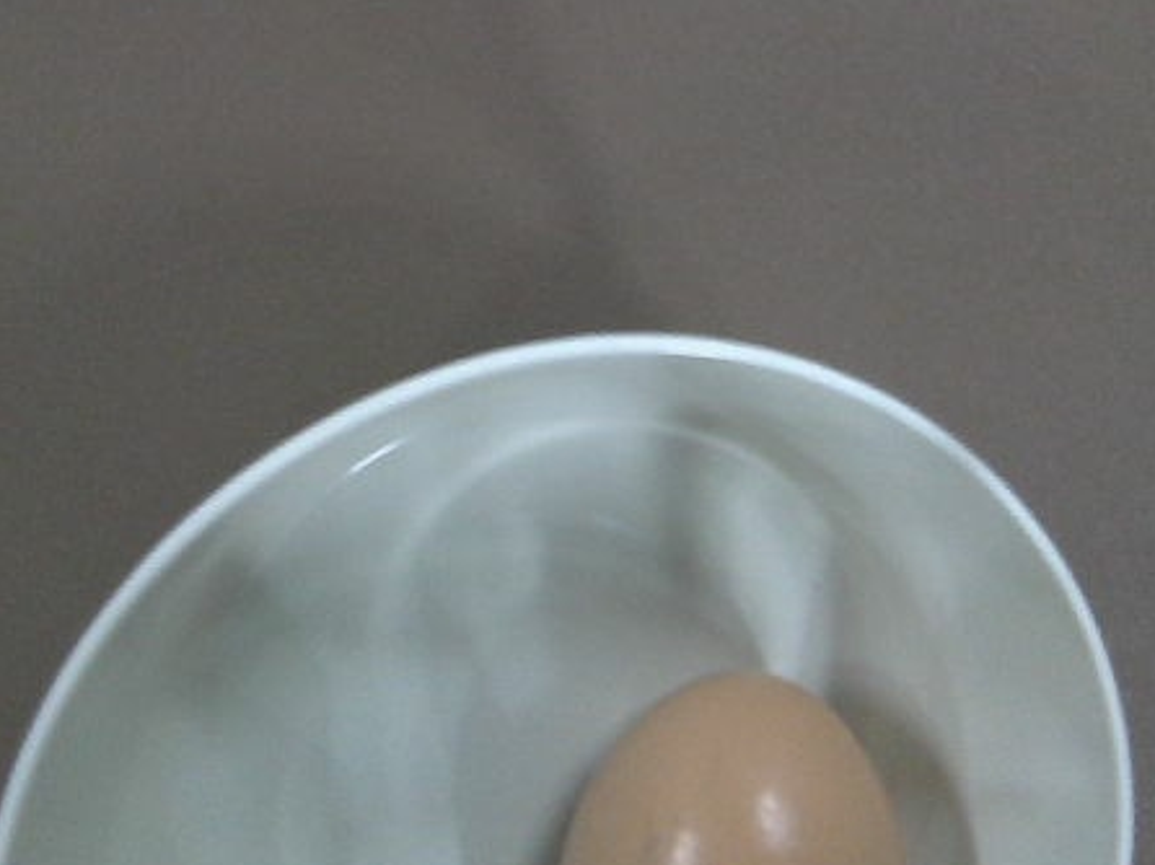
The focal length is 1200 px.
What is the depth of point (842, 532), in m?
0.169
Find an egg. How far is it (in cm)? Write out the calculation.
Pixel: (739, 798)
Endpoints: (586, 788), (881, 788)
Apparent span = 881 - 586 = 295 px
Actual span ≈ 3.9 cm
Depth = focal length × actual span / apparent span = 1200 × 3.9 / 295 = 15.9 cm
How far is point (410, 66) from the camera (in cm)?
17.6
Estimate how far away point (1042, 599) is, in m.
0.168
